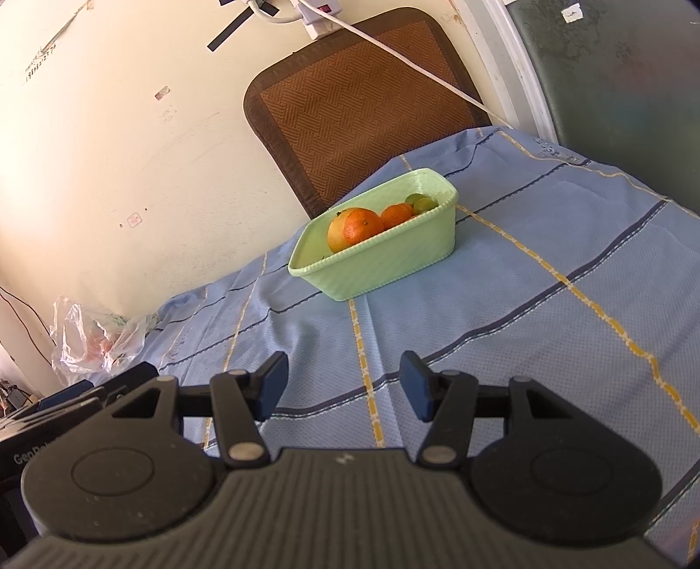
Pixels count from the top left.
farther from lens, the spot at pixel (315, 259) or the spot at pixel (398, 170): the spot at pixel (398, 170)
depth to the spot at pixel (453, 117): 510 millimeters
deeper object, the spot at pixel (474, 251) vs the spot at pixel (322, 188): the spot at pixel (322, 188)
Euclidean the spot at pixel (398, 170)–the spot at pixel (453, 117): 147 millimeters
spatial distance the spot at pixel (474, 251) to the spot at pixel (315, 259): 176 millimeters
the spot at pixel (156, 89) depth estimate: 459 millimeters
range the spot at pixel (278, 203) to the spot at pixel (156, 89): 337 millimeters
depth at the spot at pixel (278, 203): 584 millimeters
